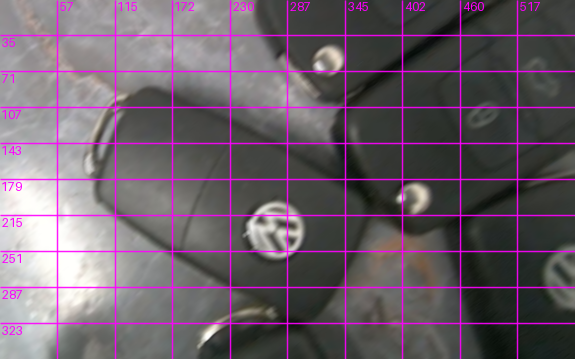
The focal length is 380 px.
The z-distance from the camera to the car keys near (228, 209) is 8.7 cm.
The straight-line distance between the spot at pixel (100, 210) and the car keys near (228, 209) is 4.1 cm.
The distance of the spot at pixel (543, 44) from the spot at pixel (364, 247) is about 5.5 cm.
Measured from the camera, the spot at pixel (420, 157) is 9.1 cm away.
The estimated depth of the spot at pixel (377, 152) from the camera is 9.0 cm.
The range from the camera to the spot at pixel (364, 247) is 10.6 cm.
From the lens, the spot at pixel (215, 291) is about 10.3 cm away.
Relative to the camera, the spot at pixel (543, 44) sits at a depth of 9.4 cm.
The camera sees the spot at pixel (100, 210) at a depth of 9.9 cm.
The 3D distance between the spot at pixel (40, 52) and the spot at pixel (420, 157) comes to 10.3 cm.
